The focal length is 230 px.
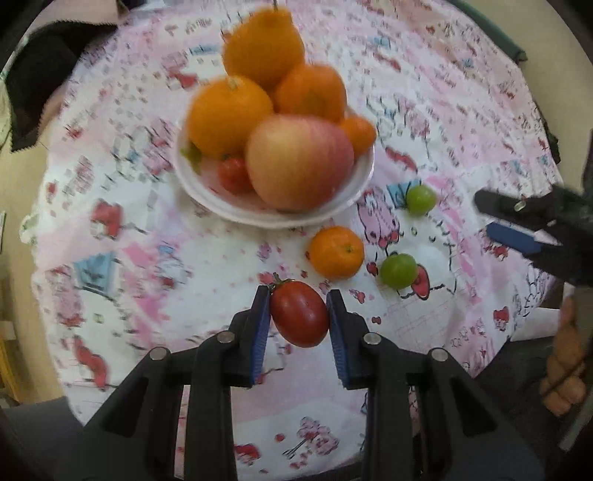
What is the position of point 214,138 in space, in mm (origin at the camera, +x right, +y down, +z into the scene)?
(-67, -80, 164)

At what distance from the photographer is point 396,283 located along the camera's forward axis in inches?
7.28

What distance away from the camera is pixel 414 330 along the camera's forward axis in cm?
18.2

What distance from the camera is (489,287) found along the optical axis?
0.690 feet

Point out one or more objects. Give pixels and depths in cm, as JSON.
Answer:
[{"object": "apple", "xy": [298, 162], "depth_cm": 13.7}, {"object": "red cherry tomato", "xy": [300, 317], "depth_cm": 10.4}]

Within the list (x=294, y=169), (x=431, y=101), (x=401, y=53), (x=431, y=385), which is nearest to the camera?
(x=431, y=385)

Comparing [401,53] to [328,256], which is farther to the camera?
[401,53]

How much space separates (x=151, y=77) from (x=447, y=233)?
0.440 meters

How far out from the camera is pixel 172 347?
0.149 metres

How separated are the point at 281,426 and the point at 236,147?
23.7 centimetres

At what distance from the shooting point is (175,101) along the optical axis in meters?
0.211

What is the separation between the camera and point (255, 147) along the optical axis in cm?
14.6

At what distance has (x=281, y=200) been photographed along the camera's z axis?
15.6 cm

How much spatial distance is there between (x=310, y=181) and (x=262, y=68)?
130 millimetres

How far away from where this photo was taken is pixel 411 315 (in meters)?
0.188

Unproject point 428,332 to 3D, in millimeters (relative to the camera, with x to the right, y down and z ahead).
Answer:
(127, 93, 182)

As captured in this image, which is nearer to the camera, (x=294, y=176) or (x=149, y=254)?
(x=294, y=176)

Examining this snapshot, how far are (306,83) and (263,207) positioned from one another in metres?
0.116
